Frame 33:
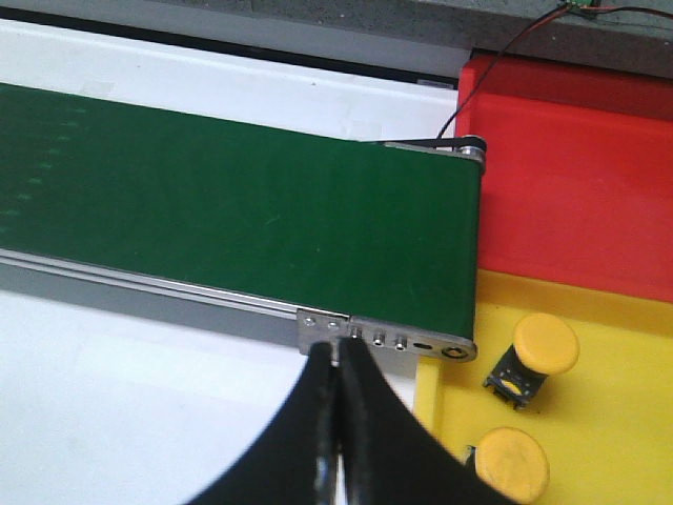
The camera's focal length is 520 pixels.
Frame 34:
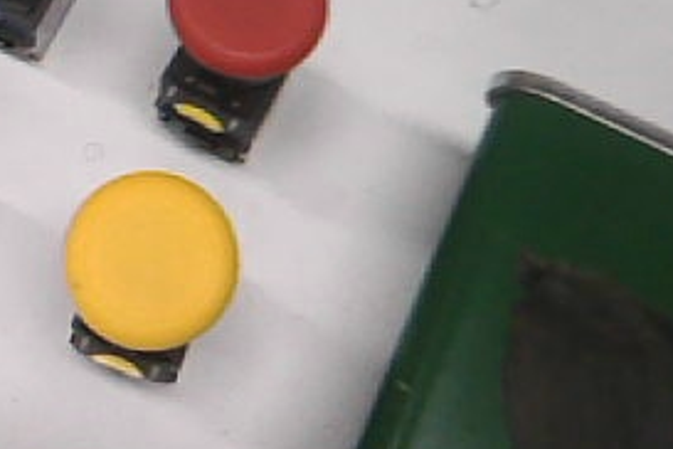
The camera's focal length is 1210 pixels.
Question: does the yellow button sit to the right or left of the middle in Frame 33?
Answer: Right.

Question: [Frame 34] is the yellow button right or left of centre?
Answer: Left.

